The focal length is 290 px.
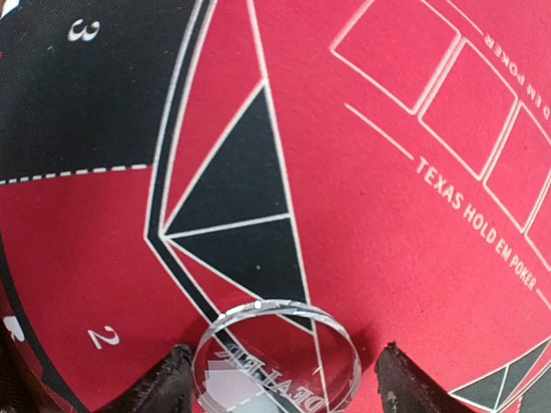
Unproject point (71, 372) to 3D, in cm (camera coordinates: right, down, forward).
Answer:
(-9.4, 7.1, 9.2)

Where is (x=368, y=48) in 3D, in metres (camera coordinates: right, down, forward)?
(0.028, -0.055, 0.083)

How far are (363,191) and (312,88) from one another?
36mm

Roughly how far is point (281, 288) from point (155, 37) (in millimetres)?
94

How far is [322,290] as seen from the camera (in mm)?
93

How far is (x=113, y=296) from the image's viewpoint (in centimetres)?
8.9

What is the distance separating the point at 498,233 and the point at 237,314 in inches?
4.20

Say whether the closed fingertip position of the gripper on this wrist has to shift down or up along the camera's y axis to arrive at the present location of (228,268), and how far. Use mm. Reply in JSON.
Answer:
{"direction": "up", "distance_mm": 35}

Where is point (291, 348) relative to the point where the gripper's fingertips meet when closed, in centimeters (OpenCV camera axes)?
(0.2, -0.5, 0.2)

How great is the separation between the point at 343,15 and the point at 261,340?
0.378 ft

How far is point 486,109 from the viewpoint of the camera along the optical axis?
8.8 centimetres

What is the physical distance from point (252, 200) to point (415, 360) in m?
0.092

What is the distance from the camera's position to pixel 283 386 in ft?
0.319

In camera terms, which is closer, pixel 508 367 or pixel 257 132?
pixel 257 132

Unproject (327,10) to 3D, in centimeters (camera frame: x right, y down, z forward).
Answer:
(1.5, -6.8, 8.0)

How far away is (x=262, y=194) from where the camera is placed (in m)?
0.087

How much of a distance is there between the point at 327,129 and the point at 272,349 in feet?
0.251

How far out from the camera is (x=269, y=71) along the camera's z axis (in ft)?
0.269

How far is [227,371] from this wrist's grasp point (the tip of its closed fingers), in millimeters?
22

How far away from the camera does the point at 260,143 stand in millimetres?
85

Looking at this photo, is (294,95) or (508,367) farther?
(508,367)

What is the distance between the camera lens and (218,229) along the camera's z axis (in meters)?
0.088

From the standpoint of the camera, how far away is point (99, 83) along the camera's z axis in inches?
3.06

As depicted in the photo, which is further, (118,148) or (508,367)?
(508,367)

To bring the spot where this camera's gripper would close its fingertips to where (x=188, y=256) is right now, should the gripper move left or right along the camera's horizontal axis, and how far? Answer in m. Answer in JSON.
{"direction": "left", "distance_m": 0.031}
